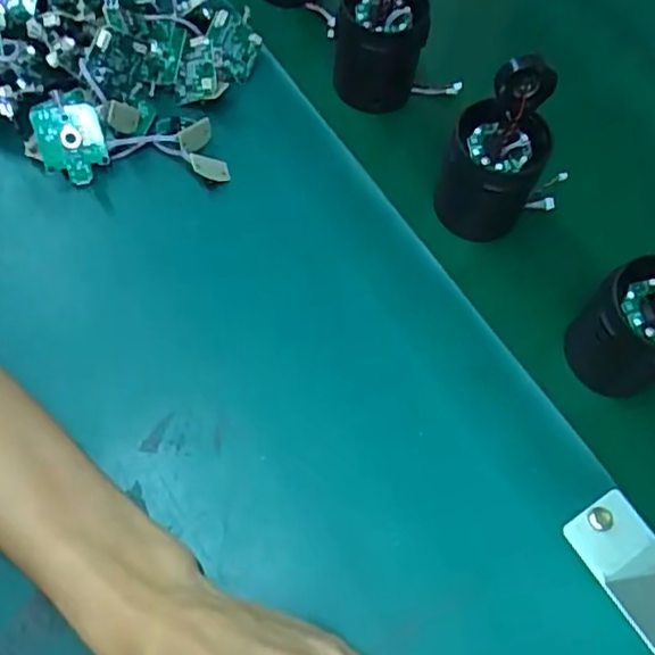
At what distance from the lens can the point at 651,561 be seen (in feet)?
1.088

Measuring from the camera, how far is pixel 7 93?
1.305 ft

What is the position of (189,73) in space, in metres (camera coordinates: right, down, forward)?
(-0.087, -0.160, 0.422)

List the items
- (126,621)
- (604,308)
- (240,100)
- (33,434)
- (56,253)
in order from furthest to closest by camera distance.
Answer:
(240,100) → (56,253) → (604,308) → (33,434) → (126,621)

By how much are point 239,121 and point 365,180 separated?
9.0cm

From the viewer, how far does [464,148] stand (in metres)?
0.379

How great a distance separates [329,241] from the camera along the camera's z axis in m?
0.400

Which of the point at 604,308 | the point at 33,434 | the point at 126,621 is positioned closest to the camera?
the point at 126,621

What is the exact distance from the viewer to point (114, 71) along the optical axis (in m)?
0.406

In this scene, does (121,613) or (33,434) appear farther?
(33,434)

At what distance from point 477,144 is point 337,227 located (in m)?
0.093

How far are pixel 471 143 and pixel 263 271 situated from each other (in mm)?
140

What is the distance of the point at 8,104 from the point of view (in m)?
0.396

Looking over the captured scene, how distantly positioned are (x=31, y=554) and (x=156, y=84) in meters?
0.293

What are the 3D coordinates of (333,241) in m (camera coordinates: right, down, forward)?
(0.004, -0.051, 0.401)

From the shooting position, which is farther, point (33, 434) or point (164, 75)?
point (164, 75)

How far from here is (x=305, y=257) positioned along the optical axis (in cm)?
39.7

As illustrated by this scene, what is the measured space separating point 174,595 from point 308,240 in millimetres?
212

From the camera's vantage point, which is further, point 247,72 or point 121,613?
point 247,72

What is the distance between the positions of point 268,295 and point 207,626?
0.189m

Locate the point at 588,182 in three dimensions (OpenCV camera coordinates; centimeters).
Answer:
(16.9, -9.4, 43.4)

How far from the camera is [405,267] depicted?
0.393 metres

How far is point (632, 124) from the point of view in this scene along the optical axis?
0.435 meters
